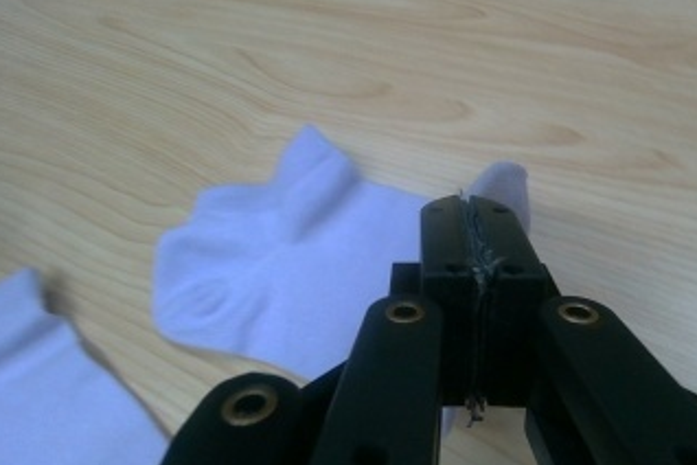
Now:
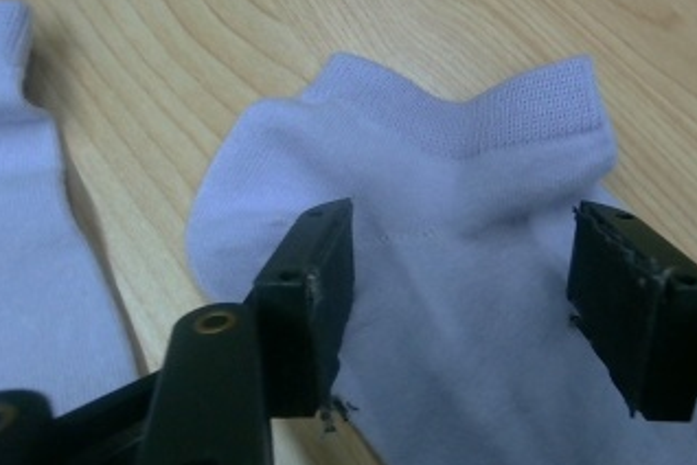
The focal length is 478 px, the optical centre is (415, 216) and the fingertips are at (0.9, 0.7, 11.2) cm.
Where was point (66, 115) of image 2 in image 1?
[73, 314]
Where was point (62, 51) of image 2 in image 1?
[60, 283]
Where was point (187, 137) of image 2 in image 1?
[139, 290]
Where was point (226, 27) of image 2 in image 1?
[143, 224]
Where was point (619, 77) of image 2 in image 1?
[366, 134]
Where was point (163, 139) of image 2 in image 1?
[128, 298]
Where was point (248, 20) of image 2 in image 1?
[154, 215]
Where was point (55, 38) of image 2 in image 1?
[54, 278]
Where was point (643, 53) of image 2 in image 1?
[374, 114]
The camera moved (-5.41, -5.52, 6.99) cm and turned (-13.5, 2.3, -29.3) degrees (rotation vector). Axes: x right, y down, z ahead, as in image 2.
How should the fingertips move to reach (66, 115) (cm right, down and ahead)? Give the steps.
Same point in image 1: (73, 314)
Lens distortion: small
Without the rotation = (73, 314) rotated by (13.5, -2.3, 29.3) degrees = (60, 12)
Disparity in y = 12 - 115 = -103 px
Pixels from centre = 12 - 216 = -204 px
Depth = (focal length * move down - pixels from centre * move ahead) / disparity = (478 * (-5.52) - (-204) * 6.99) / (-103) = (-2638.56 - (-1425.96)) / (-103) = -1212.6 / (-103) = 11.8 cm
Right of the camera = (x - centre x) * depth / focal length = (66 - 415) * 11.8 / 478 = -8.6 cm
Down from the camera = (y - centre y) * depth / focal length = (115 - 216) * 11.8 / 478 = -2.5 cm
From the fingertips = (right, down, depth) - fingertips = (-8.6, -2.5, 11.8) - (0.9, 0.7, 11.2) = (-9.5, -3.2, 0.6) cm
Would closing now pinch that exact spot? no
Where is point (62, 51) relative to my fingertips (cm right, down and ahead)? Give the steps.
Same point in image 1: (60, 283)
Lens distortion: small
Without the rotation = (60, 283) rotated by (13.5, -2.3, 29.3) degrees = (58, -26)
Disparity in y = -26 - 51 = -77 px
Pixels from centre = -26 - 216 = -242 px
Depth = (focal length * move down - pixels from centre * move ahead) / disparity = (478 * (-5.52) - (-242) * 6.99) / (-77) = (-2638.56 - (-1691.58)) / (-77) = -946.98 / (-77) = 12.3 cm
Right of the camera = (x - centre x) * depth / focal length = (62 - 415) * 12.3 / 478 = -9.1 cm
Down from the camera = (y - centre y) * depth / focal length = (51 - 216) * 12.3 / 478 = -4.2 cm
From the fingertips = (right, down, depth) - fingertips = (-9.1, -4.2, 12.3) - (0.9, 0.7, 11.2) = (-10.0, -4.9, 1.1) cm
Would closing now pinch that exact spot? no
